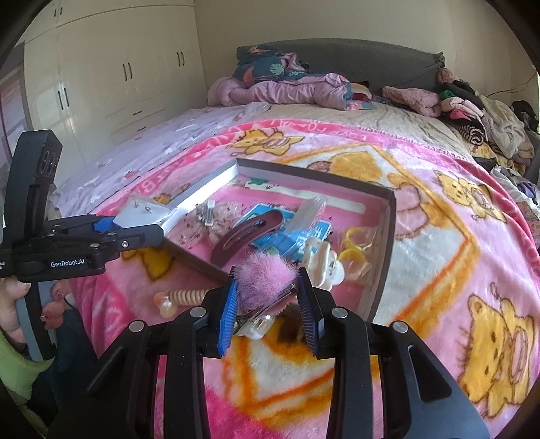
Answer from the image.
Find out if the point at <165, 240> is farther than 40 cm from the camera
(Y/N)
N.

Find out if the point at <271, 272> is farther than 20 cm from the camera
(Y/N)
N.

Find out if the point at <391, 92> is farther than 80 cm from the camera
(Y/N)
Y.

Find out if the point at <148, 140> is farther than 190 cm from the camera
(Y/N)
N.

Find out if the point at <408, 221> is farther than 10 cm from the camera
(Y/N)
Y.

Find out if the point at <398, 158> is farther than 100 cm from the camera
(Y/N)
N.

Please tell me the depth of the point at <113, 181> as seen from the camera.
51.8 cm or so.

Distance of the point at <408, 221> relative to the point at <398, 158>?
roughly 27.2 cm

